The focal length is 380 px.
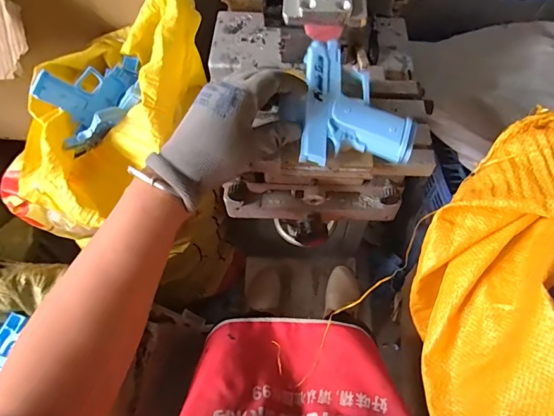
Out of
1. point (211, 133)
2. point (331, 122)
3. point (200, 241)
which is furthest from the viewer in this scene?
point (200, 241)

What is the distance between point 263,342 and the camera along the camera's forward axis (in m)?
0.621

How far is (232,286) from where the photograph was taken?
3.739ft

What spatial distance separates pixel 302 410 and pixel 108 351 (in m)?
0.377

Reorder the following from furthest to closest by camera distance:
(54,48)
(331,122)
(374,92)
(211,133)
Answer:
(54,48)
(374,92)
(331,122)
(211,133)

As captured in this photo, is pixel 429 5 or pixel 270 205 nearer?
pixel 270 205

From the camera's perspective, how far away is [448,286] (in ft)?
1.141

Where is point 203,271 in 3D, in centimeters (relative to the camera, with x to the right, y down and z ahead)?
(-18.0, 15.8, 97.4)

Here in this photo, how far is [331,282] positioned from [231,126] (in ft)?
2.614

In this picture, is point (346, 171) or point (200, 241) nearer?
point (346, 171)

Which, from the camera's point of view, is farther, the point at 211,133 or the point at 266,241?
the point at 266,241

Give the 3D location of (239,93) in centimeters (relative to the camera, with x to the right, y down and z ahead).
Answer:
(-3.0, -9.2, 31.2)

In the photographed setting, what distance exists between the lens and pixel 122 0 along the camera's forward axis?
0.684 m

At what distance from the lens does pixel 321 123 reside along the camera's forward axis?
355mm

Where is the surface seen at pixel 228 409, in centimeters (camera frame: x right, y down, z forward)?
(-6.6, 28.2, 54.4)

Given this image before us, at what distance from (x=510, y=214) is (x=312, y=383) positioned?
39.7cm

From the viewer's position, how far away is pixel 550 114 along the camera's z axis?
1.125 feet

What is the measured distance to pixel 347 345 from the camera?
23.34 inches

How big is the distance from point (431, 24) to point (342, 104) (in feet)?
3.281

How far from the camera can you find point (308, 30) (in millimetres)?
333

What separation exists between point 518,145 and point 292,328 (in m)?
0.442

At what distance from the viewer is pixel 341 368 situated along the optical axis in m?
0.576

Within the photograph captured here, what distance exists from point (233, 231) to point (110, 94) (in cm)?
50.3
